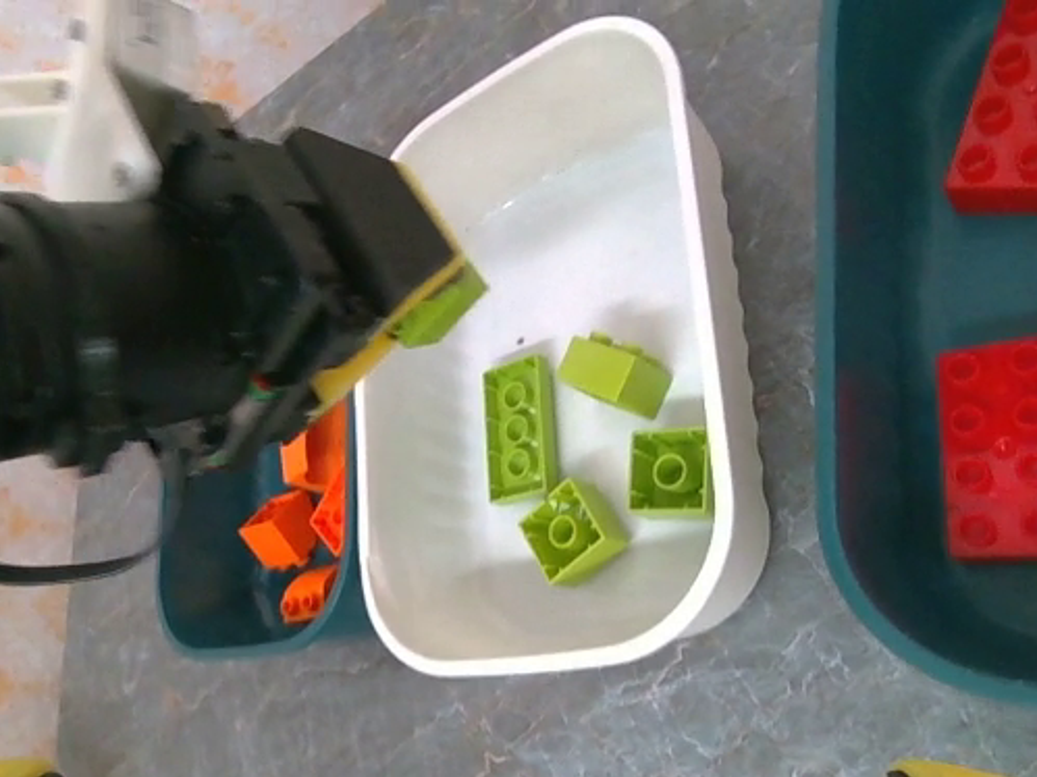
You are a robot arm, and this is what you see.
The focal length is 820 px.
Operator: If a grasp were aimed at the exact centre of this view, on which side of the orange lego @ (279, 534) would the gripper close, right or left?
(A) left
(B) right
Robot: (B) right
Operator: Is the orange lego @ (279, 534)'s center x pixel coordinate less than the green oblong lego @ (520, 437)'s?
(A) yes
(B) no
Robot: (A) yes
